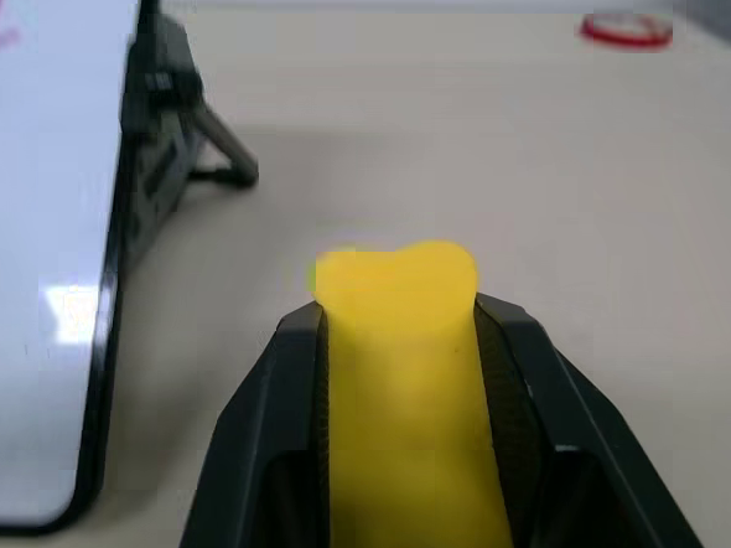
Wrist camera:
[INFO] est. distance the surface at (350, 424) to the yellow eraser seen at (404, 347): 1.7 cm
[INFO] distance from camera to the surface at (25, 527): 11.5 cm
[INFO] viewer distance to the yellow eraser seen at (404, 347): 9.2 cm
[INFO] the surface at (124, 113) distance from viewpoint: 13.9 cm
[INFO] lens-to-surface at (350, 424) distance: 8.7 cm
